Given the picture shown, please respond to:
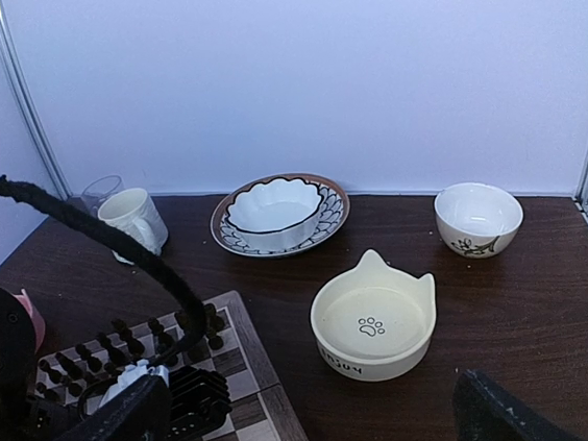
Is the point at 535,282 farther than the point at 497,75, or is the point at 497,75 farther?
the point at 497,75

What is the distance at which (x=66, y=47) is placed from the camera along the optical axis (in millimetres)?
575

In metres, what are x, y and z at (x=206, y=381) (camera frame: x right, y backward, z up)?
(-0.045, -0.166, -0.083)

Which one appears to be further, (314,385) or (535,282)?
(535,282)

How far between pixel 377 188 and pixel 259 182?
0.680ft

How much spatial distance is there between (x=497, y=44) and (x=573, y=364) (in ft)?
1.430

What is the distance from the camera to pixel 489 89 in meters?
0.457

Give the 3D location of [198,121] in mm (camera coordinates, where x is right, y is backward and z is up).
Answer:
(-175, -613, 179)

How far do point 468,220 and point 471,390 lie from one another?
411 millimetres

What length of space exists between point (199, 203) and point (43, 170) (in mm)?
507

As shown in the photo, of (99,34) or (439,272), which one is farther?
(99,34)

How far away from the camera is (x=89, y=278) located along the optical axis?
0.513 meters

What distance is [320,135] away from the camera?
0.574 m

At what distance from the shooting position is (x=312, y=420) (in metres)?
0.294

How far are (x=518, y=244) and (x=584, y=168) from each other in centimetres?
23.9

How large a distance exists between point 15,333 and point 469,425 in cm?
18.2

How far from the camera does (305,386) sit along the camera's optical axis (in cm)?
32.5

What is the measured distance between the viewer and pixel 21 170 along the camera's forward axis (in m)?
0.696

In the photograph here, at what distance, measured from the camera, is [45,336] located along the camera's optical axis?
0.417m

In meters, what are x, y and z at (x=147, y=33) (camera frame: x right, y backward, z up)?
(-0.263, -0.530, 0.328)

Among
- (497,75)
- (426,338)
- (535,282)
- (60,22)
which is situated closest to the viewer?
(426,338)

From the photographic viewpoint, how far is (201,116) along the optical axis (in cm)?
60.5

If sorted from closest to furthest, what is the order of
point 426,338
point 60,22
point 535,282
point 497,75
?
1. point 426,338
2. point 535,282
3. point 497,75
4. point 60,22
